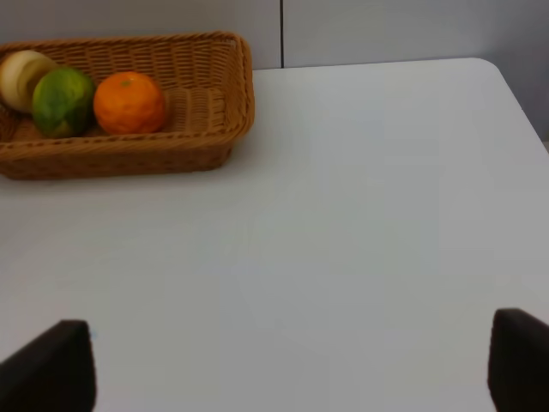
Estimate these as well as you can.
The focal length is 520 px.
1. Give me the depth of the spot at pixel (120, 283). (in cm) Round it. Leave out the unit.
45
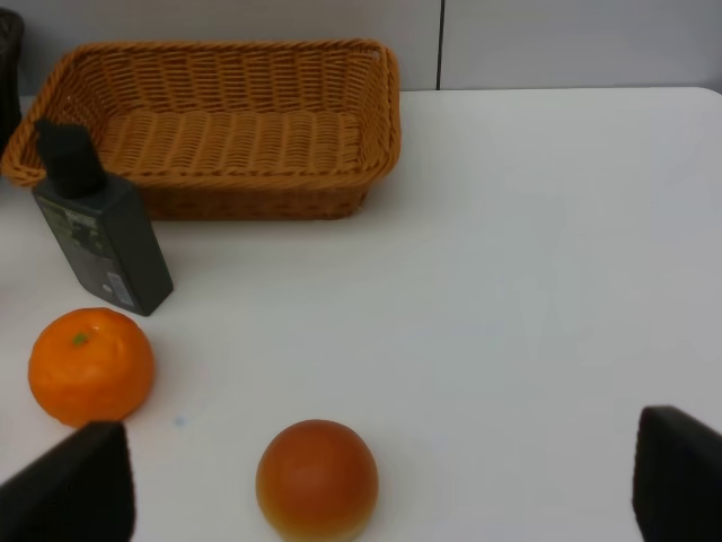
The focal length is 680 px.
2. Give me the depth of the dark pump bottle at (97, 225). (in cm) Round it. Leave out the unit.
42
